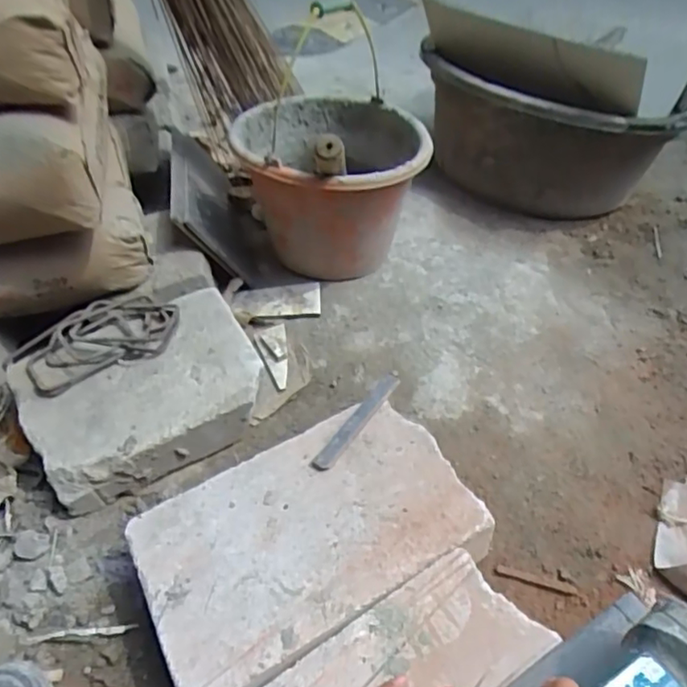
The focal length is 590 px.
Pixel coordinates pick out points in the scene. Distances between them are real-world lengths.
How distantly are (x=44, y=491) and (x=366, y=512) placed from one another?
0.376 meters

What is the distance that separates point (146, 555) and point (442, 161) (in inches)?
34.55

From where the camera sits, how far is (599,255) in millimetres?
1054

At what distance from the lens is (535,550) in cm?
60.5

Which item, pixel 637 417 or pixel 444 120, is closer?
pixel 637 417

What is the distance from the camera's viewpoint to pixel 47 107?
2.127 ft

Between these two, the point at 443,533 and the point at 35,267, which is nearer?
the point at 443,533

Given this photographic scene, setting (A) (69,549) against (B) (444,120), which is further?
(B) (444,120)

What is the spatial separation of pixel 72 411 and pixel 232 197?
0.528 m

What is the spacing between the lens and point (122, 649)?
0.568m

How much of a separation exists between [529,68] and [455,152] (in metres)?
0.208

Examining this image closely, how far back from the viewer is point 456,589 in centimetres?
50.6

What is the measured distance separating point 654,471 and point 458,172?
678 millimetres

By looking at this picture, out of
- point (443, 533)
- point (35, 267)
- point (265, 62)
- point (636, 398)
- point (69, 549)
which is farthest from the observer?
point (265, 62)

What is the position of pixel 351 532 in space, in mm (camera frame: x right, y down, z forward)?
(8, 179, 557)

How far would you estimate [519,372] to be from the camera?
79.9cm

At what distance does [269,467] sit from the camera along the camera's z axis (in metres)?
0.618

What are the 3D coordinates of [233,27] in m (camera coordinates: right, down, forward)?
(-0.160, -0.462, 0.878)

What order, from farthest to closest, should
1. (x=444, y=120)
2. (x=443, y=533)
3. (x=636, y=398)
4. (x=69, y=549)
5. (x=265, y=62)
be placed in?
(x=444, y=120) > (x=265, y=62) > (x=636, y=398) > (x=69, y=549) > (x=443, y=533)

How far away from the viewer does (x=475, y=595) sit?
501 millimetres

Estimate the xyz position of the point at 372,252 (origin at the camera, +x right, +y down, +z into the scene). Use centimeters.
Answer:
(4.3, -13.4, 88.0)

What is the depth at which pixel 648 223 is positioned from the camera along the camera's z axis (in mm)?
1141

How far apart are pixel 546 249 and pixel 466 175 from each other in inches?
8.79
